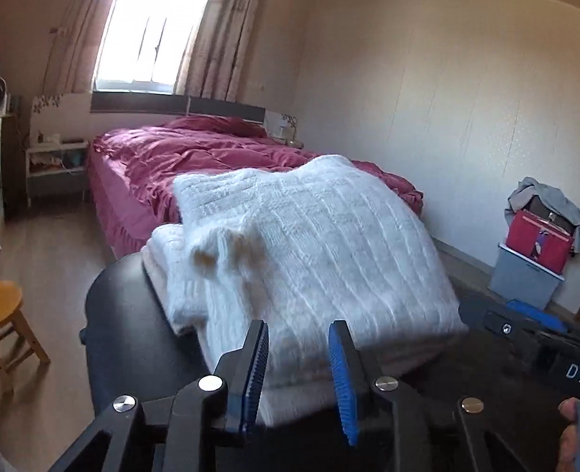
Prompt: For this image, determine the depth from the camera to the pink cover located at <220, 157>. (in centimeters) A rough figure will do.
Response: Depth: 97 centimeters.

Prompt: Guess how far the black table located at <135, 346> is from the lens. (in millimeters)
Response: I'd estimate 197 millimeters.

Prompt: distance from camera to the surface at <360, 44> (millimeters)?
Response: Somewhere near 2505 millimeters.

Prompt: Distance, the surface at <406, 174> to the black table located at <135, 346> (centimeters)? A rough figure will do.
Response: Estimated: 261 centimeters.

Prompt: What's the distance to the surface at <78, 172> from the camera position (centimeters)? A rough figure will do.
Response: 161 centimeters or so.

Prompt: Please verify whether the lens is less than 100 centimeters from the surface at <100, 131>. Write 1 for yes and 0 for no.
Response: 0

